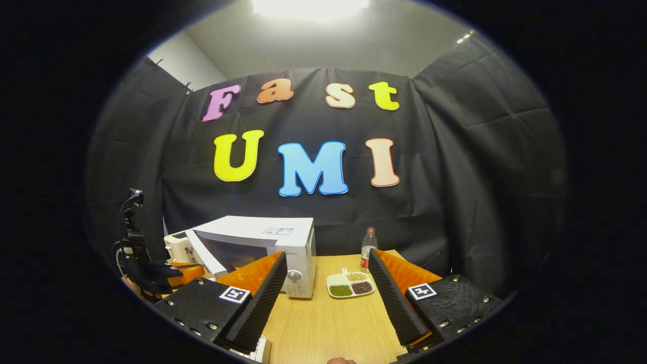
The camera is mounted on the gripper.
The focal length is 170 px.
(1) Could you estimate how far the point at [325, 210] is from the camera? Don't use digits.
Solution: seventy-eight centimetres
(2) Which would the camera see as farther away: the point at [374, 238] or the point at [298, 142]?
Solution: the point at [298, 142]
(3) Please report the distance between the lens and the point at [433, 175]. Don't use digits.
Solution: seventy-five centimetres
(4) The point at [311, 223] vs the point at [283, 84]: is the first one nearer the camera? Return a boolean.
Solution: true
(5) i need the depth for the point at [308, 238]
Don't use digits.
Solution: forty-three centimetres
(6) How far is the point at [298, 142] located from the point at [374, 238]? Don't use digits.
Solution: sixty-two centimetres
